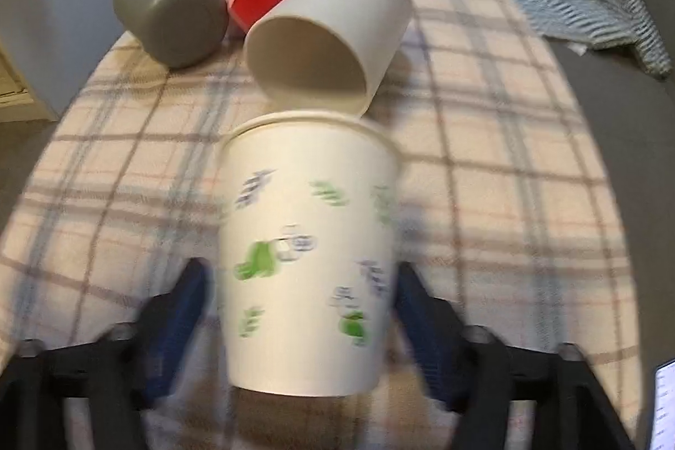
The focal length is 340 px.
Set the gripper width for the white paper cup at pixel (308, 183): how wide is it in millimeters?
54 mm

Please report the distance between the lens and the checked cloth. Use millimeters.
147 mm

